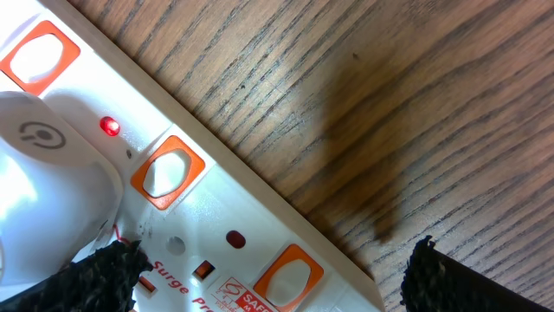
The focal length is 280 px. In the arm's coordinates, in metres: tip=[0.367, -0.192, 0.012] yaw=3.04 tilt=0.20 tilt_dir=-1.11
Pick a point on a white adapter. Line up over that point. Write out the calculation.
White adapter: at (43, 199)
Where the gripper would land: (273, 258)
Error right in the picture ~ -0.048 m
Error up in the picture ~ 0.032 m
Picture right, in the arm's axes = (cos(yaw), sin(yaw)) = (cos(3.04), sin(3.04)) = (-0.995, 0.101)
Picture up, in the arm's axes = (-sin(yaw), cos(yaw)) = (-0.101, -0.995)
Move = error right * picture right + error up * picture up = -0.048 * (-0.995, 0.101) + 0.032 * (-0.101, -0.995) = (0.045, -0.037) m
New position = tip + move = (0.367, -0.192) + (0.045, -0.037) = (0.412, -0.229) m
Distance to move = sqrt(0.045**2 + (-0.037)**2) = 0.058 m
Lined up before the move (within 0.02 m)? 0.058 >= 0.02, so no
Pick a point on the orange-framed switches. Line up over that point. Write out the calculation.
Orange-framed switches: at (169, 170)
Where the gripper would land: (273, 258)
Error right in the picture ~ -0.034 m
Error up in the picture ~ 0.030 m
Picture right, in the arm's axes = (cos(yaw), sin(yaw)) = (cos(3.04), sin(3.04)) = (-0.995, 0.101)
Picture up, in the arm's axes = (-sin(yaw), cos(yaw)) = (-0.101, -0.995)
Move = error right * picture right + error up * picture up = -0.034 * (-0.995, 0.101) + 0.030 * (-0.101, -0.995) = (0.031, -0.033) m
New position = tip + move = (0.367, -0.192) + (0.031, -0.033) = (0.398, -0.225) m
Distance to move = sqrt(0.031**2 + (-0.033)**2) = 0.045 m
Lined up before the move (within 0.02 m)? 0.045 >= 0.02, so no
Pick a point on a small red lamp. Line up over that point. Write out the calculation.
Small red lamp: at (109, 126)
Where the gripper would land: (273, 258)
Error right in the picture ~ -0.053 m
Error up in the picture ~ 0.044 m
Picture right, in the arm's axes = (cos(yaw), sin(yaw)) = (cos(3.04), sin(3.04)) = (-0.995, 0.101)
Picture up, in the arm's axes = (-sin(yaw), cos(yaw)) = (-0.101, -0.995)
Move = error right * picture right + error up * picture up = -0.053 * (-0.995, 0.101) + 0.044 * (-0.101, -0.995) = (0.048, -0.049) m
New position = tip + move = (0.367, -0.192) + (0.048, -0.049) = (0.415, -0.241) m
Distance to move = sqrt(0.048**2 + (-0.049)**2) = 0.069 m
Lined up before the move (within 0.02 m)? 0.069 >= 0.02, so no
